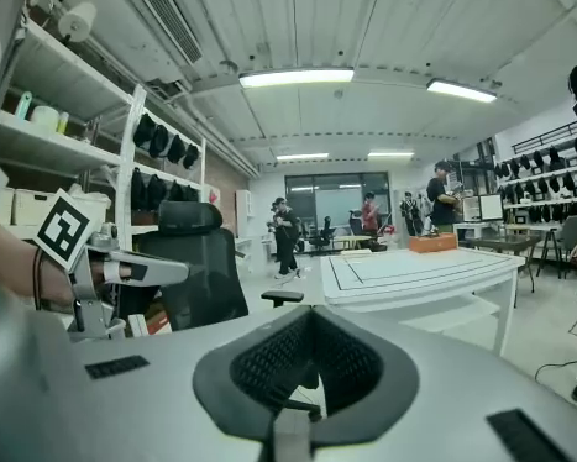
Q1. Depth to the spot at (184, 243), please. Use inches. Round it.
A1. 35 inches

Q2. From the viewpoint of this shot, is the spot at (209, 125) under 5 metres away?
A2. yes

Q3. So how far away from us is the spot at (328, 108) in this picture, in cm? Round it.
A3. 271 centimetres

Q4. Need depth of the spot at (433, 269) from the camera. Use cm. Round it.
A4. 56 centimetres

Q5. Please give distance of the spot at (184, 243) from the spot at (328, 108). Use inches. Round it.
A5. 120 inches

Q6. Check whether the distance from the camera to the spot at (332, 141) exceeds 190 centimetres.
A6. yes

